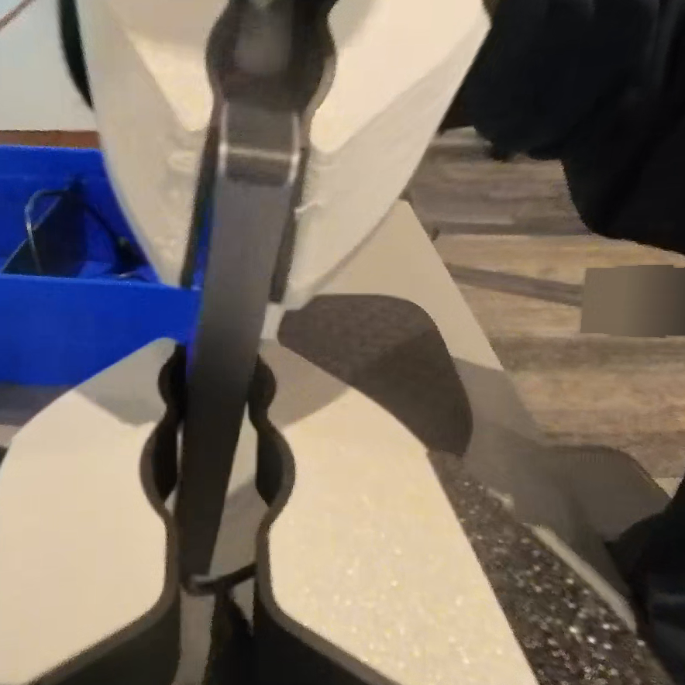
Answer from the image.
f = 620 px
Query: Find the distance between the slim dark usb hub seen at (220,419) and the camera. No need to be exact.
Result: Around 4 in.
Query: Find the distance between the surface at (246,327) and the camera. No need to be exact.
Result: Around 4 in.
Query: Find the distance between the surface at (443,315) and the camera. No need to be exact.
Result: Around 22 in.
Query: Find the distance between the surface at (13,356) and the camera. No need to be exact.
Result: Around 16 in.
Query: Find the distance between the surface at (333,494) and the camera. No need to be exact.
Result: Around 3 in.
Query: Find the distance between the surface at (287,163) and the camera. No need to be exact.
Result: Around 3 in.
